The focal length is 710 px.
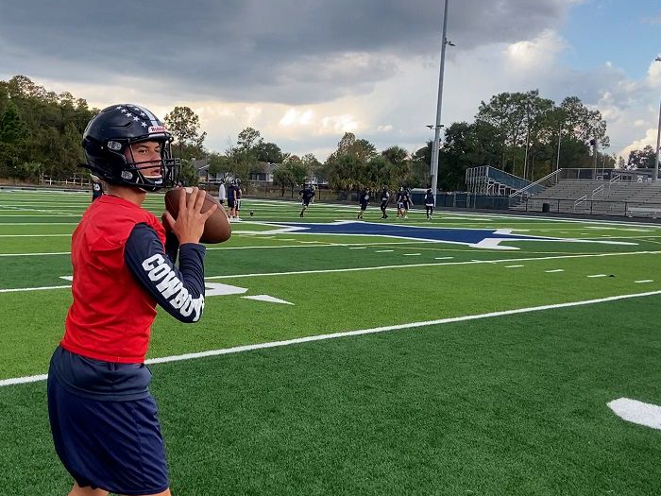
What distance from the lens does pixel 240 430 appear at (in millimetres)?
4163

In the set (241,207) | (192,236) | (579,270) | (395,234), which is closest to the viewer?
(192,236)

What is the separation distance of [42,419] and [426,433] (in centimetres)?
231

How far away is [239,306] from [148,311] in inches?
227

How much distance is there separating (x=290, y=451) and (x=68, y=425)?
1.83 meters

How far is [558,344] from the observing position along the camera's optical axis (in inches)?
271

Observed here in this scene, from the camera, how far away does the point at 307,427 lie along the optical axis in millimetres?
4279

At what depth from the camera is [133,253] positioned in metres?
2.14

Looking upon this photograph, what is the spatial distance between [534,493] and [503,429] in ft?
2.89

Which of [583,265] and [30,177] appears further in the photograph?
[30,177]

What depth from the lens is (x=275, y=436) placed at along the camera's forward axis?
13.4 feet

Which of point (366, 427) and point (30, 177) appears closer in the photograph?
point (366, 427)

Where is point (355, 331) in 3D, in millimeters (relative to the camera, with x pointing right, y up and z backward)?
(249, -837, -7122)

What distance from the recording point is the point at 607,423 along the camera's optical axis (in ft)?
15.3

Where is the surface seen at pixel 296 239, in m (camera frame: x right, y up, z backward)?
(-0.86, 0.21, -17.45)

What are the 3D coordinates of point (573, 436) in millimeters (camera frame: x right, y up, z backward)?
(1480, -1152, -4384)

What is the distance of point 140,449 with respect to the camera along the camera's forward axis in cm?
222

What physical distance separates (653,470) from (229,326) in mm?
4119

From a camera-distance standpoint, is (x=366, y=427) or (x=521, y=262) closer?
(x=366, y=427)

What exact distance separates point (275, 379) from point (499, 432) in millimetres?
1694

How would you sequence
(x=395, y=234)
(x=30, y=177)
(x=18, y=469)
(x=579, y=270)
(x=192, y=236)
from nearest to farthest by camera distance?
(x=192, y=236)
(x=18, y=469)
(x=579, y=270)
(x=395, y=234)
(x=30, y=177)

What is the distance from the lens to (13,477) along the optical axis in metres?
3.38

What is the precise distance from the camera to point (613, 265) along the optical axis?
1431 centimetres
